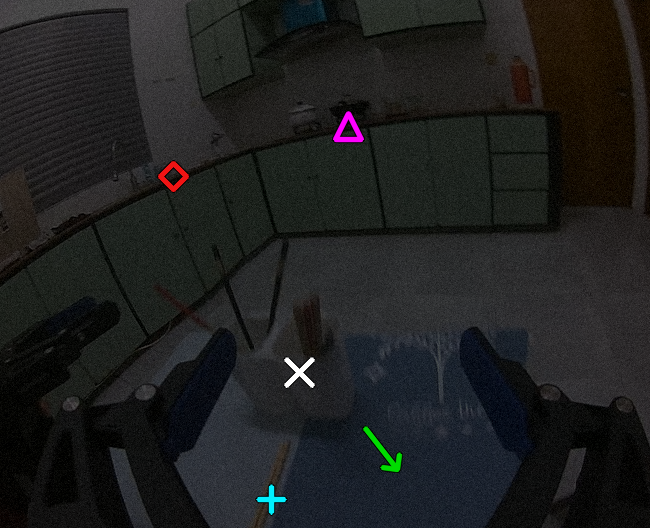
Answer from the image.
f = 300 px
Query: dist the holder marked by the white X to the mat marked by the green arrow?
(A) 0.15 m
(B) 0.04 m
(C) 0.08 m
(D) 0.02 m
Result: A
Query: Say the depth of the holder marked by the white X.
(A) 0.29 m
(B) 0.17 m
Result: A
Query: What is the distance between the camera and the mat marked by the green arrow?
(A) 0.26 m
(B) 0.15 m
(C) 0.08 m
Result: A
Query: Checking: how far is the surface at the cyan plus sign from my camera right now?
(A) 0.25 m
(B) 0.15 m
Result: A
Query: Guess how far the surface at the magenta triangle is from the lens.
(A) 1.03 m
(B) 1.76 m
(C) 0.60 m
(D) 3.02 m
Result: B
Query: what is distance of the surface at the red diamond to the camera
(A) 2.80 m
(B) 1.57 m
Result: B
